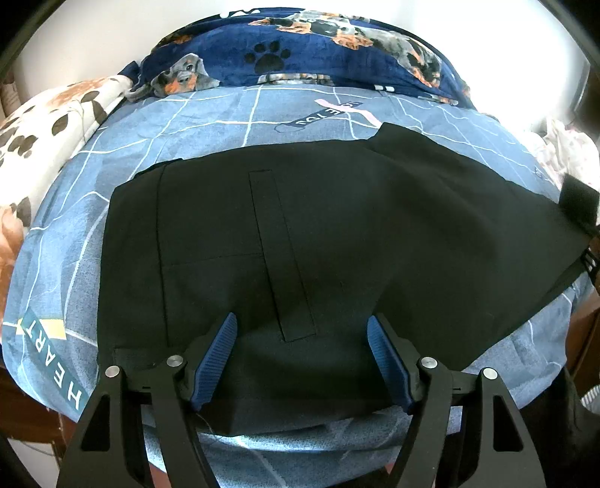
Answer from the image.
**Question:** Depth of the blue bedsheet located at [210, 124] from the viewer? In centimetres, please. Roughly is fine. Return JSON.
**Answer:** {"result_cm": 23}

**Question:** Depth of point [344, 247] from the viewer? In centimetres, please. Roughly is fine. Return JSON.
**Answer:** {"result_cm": 13}

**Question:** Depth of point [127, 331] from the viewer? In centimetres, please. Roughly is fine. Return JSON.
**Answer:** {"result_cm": 10}

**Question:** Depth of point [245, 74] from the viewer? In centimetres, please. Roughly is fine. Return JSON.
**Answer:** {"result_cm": 29}

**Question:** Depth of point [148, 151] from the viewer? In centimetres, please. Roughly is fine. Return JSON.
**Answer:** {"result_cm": 20}

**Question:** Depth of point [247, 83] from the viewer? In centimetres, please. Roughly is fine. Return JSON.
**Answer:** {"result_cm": 31}

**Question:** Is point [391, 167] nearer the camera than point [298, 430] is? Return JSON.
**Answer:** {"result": false}

